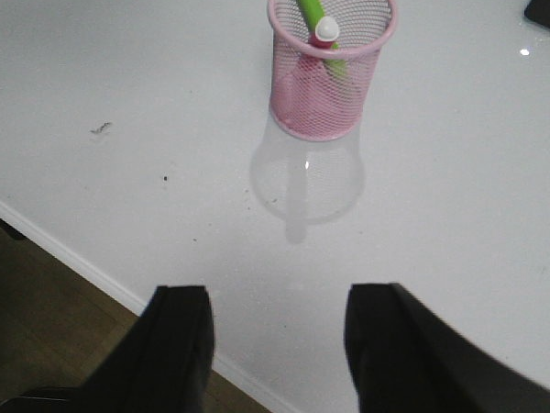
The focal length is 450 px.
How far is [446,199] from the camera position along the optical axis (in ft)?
1.166

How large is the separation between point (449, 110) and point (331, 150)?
11.5 centimetres

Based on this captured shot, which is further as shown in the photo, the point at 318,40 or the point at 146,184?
the point at 146,184

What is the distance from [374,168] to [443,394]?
0.300 metres

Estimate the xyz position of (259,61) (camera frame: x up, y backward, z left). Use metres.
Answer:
(0.135, -0.417, 0.014)

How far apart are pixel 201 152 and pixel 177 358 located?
294 mm

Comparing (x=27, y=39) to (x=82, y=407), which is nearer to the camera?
(x=82, y=407)

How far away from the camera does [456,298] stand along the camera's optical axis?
31.8 cm

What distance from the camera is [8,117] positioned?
0.375 metres

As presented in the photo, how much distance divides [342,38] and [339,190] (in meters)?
0.122

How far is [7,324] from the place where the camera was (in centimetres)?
100.6

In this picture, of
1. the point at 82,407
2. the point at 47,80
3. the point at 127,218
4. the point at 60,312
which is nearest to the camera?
the point at 82,407

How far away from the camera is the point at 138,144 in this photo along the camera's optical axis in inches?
14.48

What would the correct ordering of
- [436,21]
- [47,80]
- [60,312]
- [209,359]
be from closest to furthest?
[209,359] → [47,80] → [436,21] → [60,312]

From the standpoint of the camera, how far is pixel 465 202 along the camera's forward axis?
1.163 ft

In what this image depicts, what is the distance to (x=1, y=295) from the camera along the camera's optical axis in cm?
103.5

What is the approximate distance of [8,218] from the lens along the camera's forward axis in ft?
1.094

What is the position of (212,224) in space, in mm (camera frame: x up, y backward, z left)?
(-13, -337, 47)

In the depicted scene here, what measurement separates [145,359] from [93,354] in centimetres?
101.3

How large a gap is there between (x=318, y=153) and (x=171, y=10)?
0.216m

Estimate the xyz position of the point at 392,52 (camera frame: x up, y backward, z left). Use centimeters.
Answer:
(14.5, -42.8, -11.1)

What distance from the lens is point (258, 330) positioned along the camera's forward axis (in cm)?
30.2

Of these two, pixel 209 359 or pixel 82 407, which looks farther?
pixel 209 359
